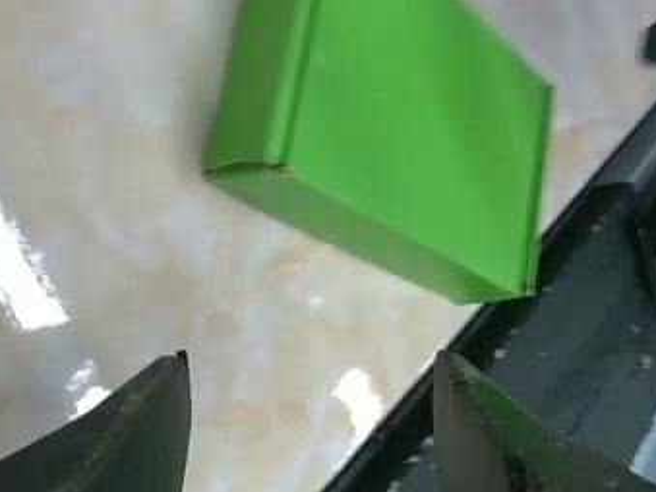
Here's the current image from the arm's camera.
Along the viewing direction, how far away is point (380, 239)? [inches] A rough figure will do. Digits only.
Answer: 9
For this photo, is point (477, 214) or point (105, 184) closer to the camera?
Answer: point (105, 184)
Of point (550, 68) and point (66, 456), which lies nearer to the camera?
Answer: point (66, 456)
Tell me the distance between point (66, 456) and point (66, 188). [inches] A rough figure will do. Digits only.
Answer: 4
